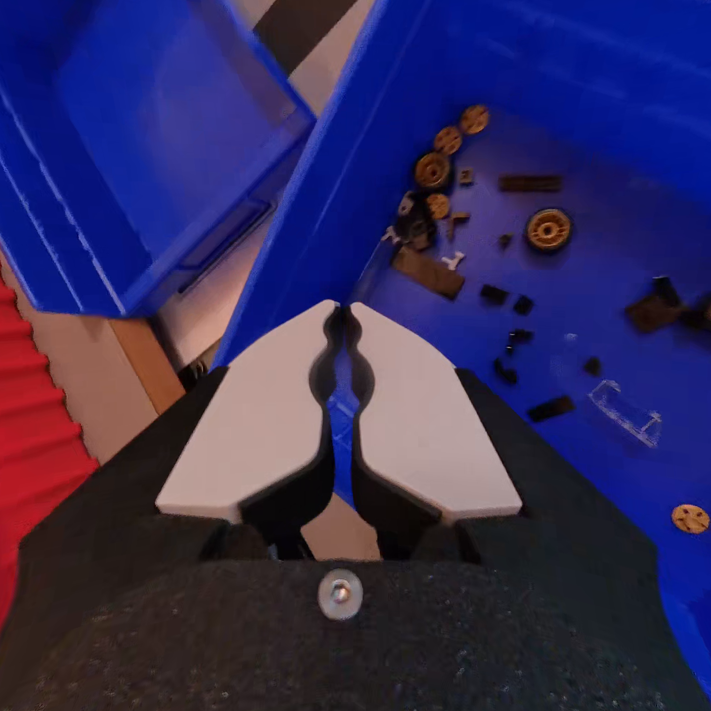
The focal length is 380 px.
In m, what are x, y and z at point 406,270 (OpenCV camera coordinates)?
(0.033, -0.056, 0.244)

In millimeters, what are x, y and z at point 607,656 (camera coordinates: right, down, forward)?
(30, 35, 47)

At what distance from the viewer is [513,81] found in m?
0.181

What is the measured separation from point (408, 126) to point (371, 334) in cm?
14.7

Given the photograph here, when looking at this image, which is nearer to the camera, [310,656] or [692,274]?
[310,656]

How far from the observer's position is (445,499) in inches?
2.63

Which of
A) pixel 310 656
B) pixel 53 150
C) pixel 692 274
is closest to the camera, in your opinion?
pixel 310 656

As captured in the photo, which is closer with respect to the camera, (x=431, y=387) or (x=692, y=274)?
(x=431, y=387)

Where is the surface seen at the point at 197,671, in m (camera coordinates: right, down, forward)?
(-0.018, 0.035, 0.044)

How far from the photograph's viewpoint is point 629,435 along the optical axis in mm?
217

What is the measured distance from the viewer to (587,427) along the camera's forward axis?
0.735ft

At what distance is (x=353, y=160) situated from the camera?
0.174 meters

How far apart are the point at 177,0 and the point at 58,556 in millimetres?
387

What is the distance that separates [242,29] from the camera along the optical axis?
15.4cm

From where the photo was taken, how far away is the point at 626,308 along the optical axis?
20.4cm

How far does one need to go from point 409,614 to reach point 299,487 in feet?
0.090

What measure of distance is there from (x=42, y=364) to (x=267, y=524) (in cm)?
32.9

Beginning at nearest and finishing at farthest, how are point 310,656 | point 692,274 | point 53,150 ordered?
1. point 310,656
2. point 692,274
3. point 53,150

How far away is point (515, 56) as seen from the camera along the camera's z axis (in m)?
0.164

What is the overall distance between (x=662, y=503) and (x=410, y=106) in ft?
0.831

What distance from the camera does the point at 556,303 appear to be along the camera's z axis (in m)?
0.218

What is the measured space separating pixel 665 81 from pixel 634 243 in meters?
0.084
